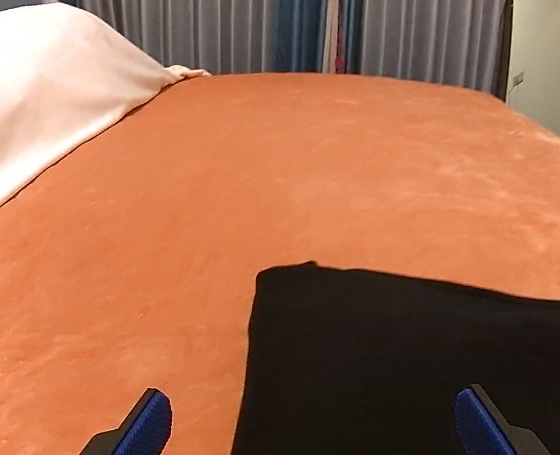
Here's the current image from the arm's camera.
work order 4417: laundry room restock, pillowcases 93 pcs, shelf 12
Tell me how far it is between the orange bed cover seen at x=252, y=196 and the spot at x=331, y=188.
=> 3.8 inches
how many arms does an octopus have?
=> an octopus has eight arms.
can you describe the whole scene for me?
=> a wide orange surface, which looks like a bed, fills most of the view, with a piece of black fabric lying near the front. a pale cloth is bunched up on the left, and grey and blue curtains hang at the back. two blue and black gripper tips poke in along the bottom edge.
Find the distance between the spot at x=331, y=188 and the camera.
=> 18.2 inches
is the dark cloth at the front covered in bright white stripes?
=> no, it looks plain black with no stripes.
what's the gap in depth from the orange bed cover seen at x=252, y=196 to the spot at x=435, y=17
=> 48.4 inches
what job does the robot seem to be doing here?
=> probably handling or folding dark cloth
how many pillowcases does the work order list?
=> 93 pcs
